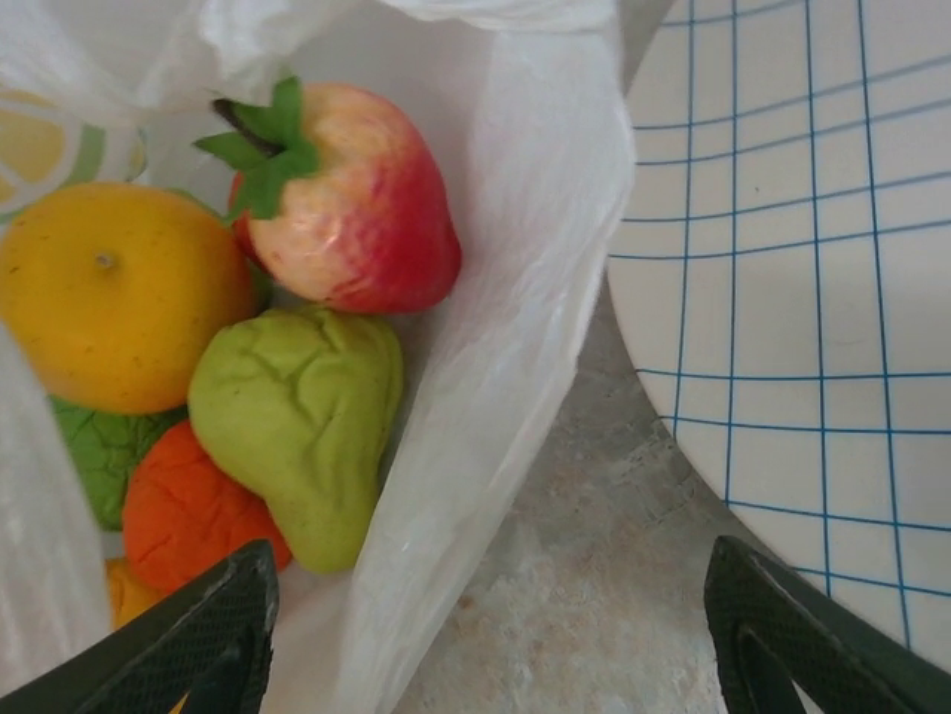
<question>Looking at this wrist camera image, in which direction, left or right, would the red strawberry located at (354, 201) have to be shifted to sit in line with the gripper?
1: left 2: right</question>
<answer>2</answer>
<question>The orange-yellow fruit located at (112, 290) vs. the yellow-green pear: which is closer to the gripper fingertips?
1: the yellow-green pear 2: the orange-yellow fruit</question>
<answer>1</answer>
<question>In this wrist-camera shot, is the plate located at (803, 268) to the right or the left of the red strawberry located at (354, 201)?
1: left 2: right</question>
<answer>2</answer>
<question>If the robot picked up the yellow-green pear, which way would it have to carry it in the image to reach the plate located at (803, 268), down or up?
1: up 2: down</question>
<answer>1</answer>
